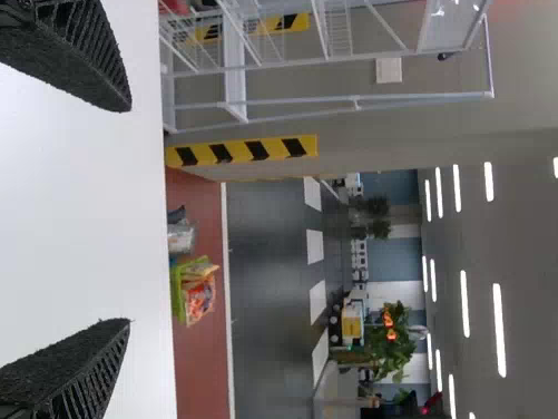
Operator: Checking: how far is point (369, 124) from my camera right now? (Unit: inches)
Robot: about 81.6 in
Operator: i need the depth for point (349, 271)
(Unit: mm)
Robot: about 12584 mm
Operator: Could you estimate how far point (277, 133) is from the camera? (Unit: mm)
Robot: about 2175 mm
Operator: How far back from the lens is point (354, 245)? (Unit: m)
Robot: about 12.562 m
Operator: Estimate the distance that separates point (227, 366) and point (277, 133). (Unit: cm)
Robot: about 171.5 cm
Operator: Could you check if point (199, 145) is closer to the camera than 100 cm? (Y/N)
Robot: N
